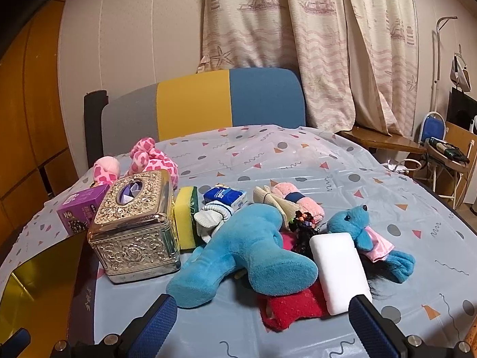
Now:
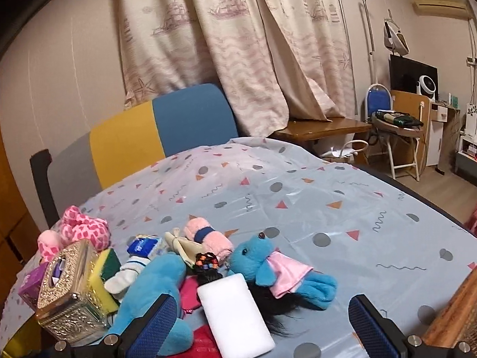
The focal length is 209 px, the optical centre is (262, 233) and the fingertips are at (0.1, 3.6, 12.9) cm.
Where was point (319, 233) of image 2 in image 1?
[392, 224]
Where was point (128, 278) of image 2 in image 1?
[214, 218]
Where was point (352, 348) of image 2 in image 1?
[423, 318]
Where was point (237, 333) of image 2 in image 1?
[344, 283]
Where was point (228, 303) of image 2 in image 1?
[339, 255]
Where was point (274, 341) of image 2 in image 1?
[371, 297]
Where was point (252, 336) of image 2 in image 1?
[358, 287]
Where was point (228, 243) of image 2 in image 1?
[321, 209]
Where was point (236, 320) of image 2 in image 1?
[347, 270]
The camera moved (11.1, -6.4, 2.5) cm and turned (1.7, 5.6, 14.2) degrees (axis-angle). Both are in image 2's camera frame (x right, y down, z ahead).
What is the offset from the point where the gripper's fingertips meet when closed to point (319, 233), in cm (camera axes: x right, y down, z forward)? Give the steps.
Match in image 1: (392, 224)
Lens distortion: too large to triangulate
Estimated depth: about 35.6 cm
Right of the camera: about 10.0 cm
Down from the camera: about 0.1 cm
Offset = (right, down, depth) - fingertips = (10.0, 0.1, 35.6) - (0.1, 3.6, 12.9) = (9.9, -3.5, 22.7) cm
Would closing now pinch that exact spot? no
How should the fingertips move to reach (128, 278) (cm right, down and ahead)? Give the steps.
Match in image 1: (214, 218)
Lens distortion: too large to triangulate
Estimated depth: about 28.3 cm
Right of the camera: about -21.6 cm
Down from the camera: about 7.2 cm
Offset = (right, down, depth) - fingertips = (-21.6, 7.2, 28.3) - (0.1, 3.6, 12.9) = (-21.7, 3.6, 15.4) cm
Would closing now pinch that exact spot? no
